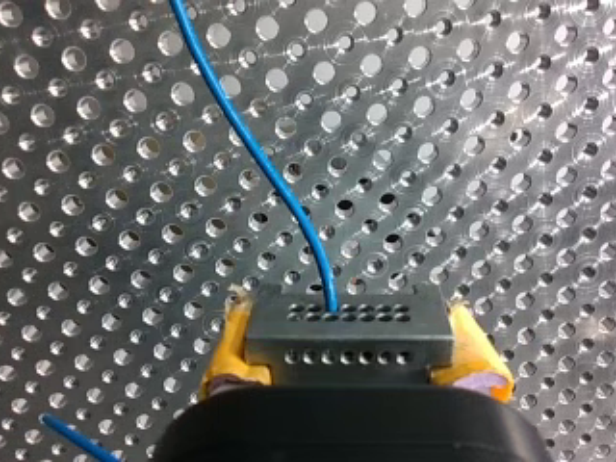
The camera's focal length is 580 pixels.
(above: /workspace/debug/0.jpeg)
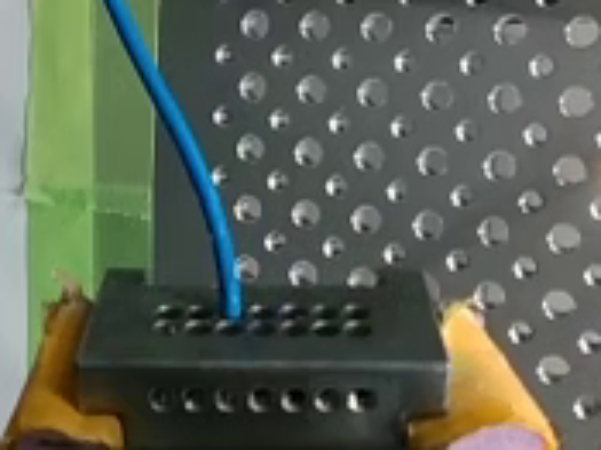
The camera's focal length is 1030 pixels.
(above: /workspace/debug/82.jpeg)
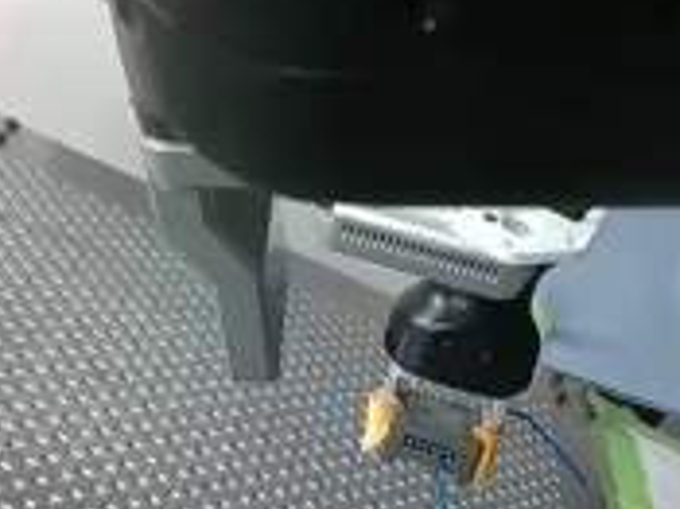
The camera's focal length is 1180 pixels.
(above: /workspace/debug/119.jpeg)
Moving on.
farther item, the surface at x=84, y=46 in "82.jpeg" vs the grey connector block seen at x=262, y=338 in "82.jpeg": The surface at x=84, y=46 in "82.jpeg"
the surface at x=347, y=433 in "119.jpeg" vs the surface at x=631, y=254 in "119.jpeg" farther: The surface at x=631, y=254 in "119.jpeg"
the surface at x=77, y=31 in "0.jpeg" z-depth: 24.3cm
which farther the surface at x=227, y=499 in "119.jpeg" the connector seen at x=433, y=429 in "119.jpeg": The surface at x=227, y=499 in "119.jpeg"
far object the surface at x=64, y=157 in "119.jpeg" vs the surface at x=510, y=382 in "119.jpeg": The surface at x=64, y=157 in "119.jpeg"
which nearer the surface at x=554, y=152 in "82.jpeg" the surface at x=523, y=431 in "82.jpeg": The surface at x=523, y=431 in "82.jpeg"
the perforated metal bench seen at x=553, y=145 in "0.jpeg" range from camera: 25.2cm
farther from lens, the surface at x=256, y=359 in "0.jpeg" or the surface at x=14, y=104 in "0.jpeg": The surface at x=14, y=104 in "0.jpeg"
